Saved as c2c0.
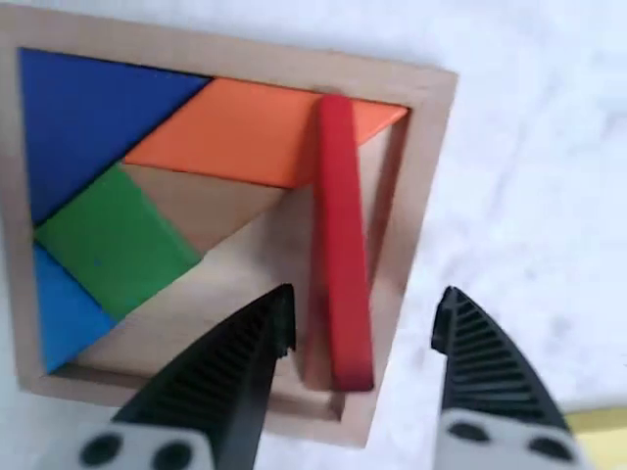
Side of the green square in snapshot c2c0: left.
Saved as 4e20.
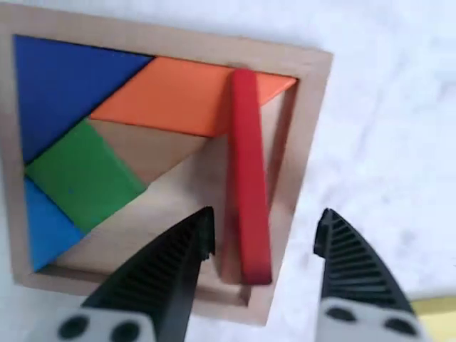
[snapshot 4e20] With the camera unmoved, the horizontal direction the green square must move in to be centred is right.
